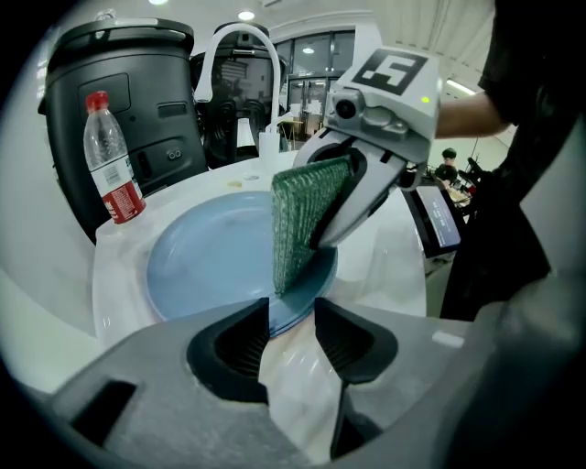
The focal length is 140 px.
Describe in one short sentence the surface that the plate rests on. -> The plate rests on a smooth, glossy white surface.
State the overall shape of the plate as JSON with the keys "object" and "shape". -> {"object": "plate", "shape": "round"}
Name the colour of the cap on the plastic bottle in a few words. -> Red
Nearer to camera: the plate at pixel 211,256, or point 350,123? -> Point 350,123.
